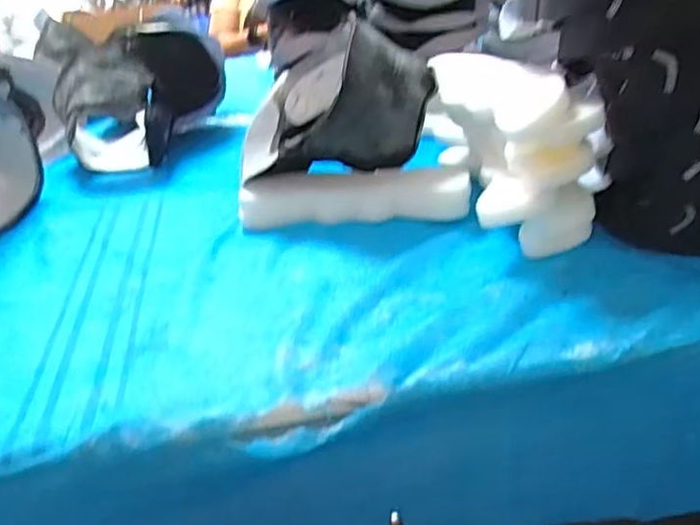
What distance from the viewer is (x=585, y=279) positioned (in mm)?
582

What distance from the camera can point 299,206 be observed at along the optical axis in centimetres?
73.3

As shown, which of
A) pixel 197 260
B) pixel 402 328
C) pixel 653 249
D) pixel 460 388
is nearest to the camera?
pixel 460 388

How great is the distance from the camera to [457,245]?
0.659 m

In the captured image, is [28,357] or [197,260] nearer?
[28,357]

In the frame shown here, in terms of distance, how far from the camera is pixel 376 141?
0.696 metres

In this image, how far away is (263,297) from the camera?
60.7cm

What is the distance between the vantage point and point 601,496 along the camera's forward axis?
647 millimetres

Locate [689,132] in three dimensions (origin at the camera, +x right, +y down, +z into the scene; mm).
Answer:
(281, -108, 538)

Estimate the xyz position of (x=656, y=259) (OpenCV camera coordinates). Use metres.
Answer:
(0.284, -0.003, 0.603)

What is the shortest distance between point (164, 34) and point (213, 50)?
78 mm

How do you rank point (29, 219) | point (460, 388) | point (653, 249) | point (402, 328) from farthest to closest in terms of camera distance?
point (29, 219) > point (653, 249) > point (402, 328) > point (460, 388)

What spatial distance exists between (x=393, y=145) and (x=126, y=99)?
384 millimetres

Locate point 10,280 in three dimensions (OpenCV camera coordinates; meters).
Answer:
(-0.368, 0.020, 0.692)

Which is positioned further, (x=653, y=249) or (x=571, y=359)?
(x=653, y=249)

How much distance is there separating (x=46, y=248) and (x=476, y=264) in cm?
49.1

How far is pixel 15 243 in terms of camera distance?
76.4cm

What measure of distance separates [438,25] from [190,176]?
0.450 metres

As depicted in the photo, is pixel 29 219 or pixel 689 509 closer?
pixel 689 509

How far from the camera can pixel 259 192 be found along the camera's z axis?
2.422 ft

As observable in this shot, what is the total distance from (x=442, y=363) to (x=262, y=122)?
450 mm

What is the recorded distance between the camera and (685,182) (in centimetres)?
56.4

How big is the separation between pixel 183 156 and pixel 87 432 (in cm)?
52.9
